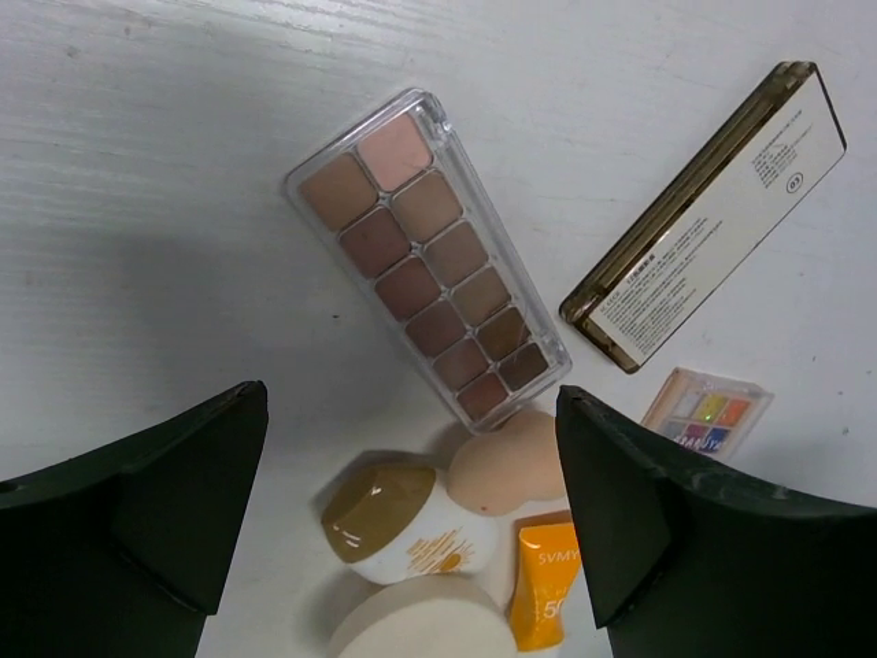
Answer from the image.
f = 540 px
Prompt: From the camera's viewpoint, would 'go left of the multicolour palette at x=705, y=411' be a good hint for finding the slim brown palette at x=393, y=198?
Response: Yes.

Prompt: A time-of-flight sensor at the camera times light round trips. Which gives the longer round trip: the multicolour palette at x=705, y=411 or the slim brown palette at x=393, y=198?
Response: The multicolour palette.

Prompt: When painting this scene from back to front, would the multicolour palette at x=705, y=411 be painted before the slim brown palette at x=393, y=198?
Response: Yes.

Prompt: Which has fewer pixel columns between it and the image's right edge: the multicolour palette at x=705, y=411 or the slim brown palette at x=393, y=198?
Response: The multicolour palette.

Prompt: If the items were listed from top to bottom as they appear in the image, would the slim brown palette at x=393, y=198 come after the multicolour palette at x=705, y=411?
Response: No.

